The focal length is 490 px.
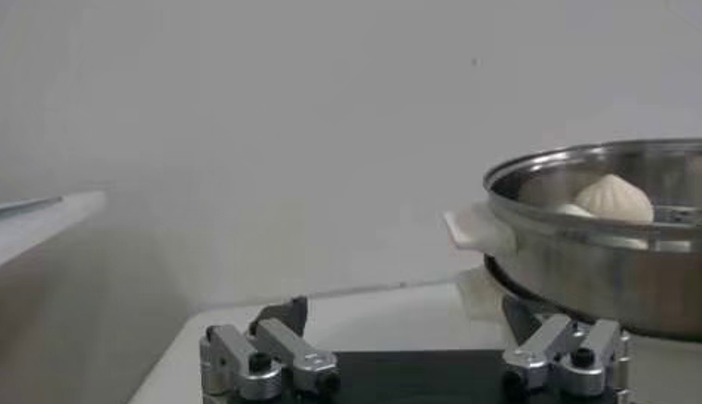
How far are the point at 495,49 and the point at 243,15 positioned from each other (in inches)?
13.63

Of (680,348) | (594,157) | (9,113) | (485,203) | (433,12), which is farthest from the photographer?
(9,113)

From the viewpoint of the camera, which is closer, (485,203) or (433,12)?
(485,203)

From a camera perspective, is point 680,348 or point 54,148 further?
point 54,148

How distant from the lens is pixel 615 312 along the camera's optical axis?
0.966ft

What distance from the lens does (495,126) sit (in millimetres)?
686

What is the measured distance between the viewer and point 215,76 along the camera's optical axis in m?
0.677

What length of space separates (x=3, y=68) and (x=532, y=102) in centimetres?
73.2

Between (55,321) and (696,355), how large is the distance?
83.4 centimetres

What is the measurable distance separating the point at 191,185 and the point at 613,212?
552 millimetres

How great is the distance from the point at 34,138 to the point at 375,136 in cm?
48.0

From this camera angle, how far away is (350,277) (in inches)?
29.51

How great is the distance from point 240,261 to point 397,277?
0.784 ft

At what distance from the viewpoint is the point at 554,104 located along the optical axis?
2.218 ft

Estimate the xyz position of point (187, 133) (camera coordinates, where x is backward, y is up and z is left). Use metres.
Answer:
(-0.698, 0.096, 0.230)

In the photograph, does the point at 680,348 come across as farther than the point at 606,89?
No

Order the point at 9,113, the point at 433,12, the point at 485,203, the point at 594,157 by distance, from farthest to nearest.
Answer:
the point at 9,113, the point at 433,12, the point at 594,157, the point at 485,203

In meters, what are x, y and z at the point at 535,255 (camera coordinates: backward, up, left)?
(-0.335, -0.037, -0.130)

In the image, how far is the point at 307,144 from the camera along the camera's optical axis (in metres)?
0.698

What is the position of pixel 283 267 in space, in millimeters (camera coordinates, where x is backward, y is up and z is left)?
(-748, -98, 101)

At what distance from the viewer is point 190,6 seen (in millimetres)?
654

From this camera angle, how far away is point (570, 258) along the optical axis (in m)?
0.307

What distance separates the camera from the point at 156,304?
767mm
